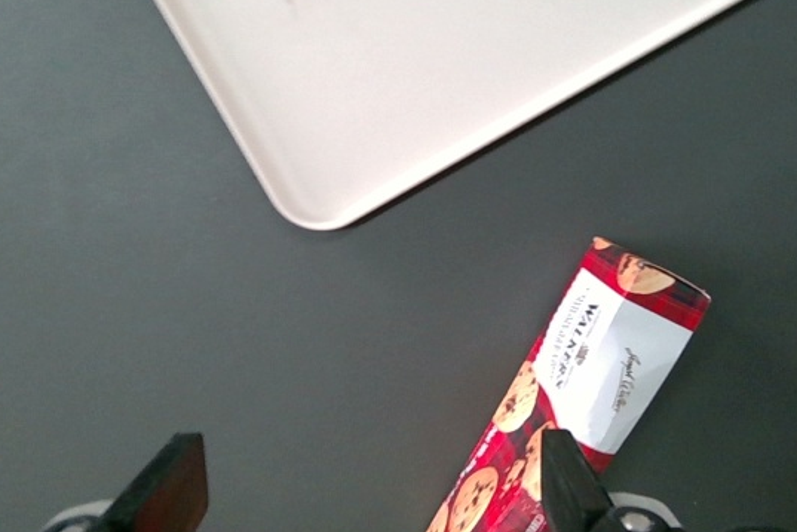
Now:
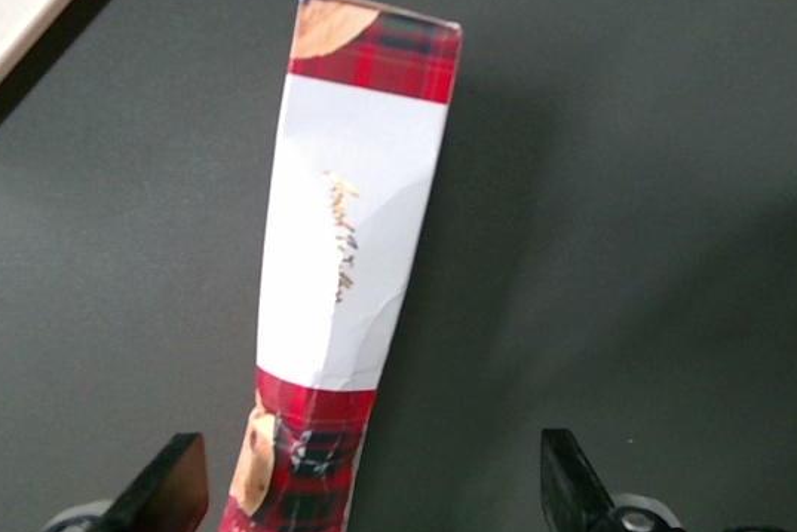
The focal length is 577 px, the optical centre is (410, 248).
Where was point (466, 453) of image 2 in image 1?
[603, 481]
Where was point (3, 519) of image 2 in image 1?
[317, 446]
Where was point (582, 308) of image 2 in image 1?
[696, 418]
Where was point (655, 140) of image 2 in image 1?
[766, 338]
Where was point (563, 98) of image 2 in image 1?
[722, 302]
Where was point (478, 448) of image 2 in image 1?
[611, 479]
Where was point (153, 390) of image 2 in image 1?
[433, 396]
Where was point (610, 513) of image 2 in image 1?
on the gripper
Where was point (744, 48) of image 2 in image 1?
out of view
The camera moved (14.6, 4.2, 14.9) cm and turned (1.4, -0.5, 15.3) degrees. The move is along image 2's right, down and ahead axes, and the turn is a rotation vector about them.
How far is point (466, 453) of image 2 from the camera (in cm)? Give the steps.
Same point in image 1: (603, 481)
Lens distortion: small
Corrected for the turn = (603, 481) rotated by (-1.4, 0.5, -15.3) degrees = (668, 437)
Shift in x = 668 − 466 = 202 px
Pixels from centre = 668 − 410 = 258 px
Depth = (focal length × move right − pixels from centre × move ahead) / shift = (577 × 14.6 − 258 × 14.9) / 202 = (8424.2 − 3844.2) / 202 = 4580 / 202 = 22.7 cm
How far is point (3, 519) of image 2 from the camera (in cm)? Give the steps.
Same point in image 1: (317, 446)
Lens distortion: small
Corrected for the turn = (317, 446) rotated by (-1.4, 0.5, -15.3) degrees = (379, 479)
Shift in x = 379 − 3 = 376 px
Pixels from centre = 379 − 410 = -31 px
Depth = (focal length × move right − pixels from centre × move ahead) / shift = (577 × 14.6 − (-31) × 14.9) / 376 = (8424.2 − (-461.9)) / 376 = 8886.1 / 376 = 23.6 cm
